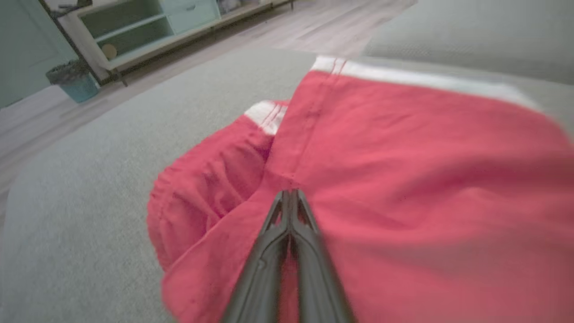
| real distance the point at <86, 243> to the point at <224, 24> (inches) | 104.4 |
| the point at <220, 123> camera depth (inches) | 8.4 |
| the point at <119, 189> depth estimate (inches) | 7.2 |
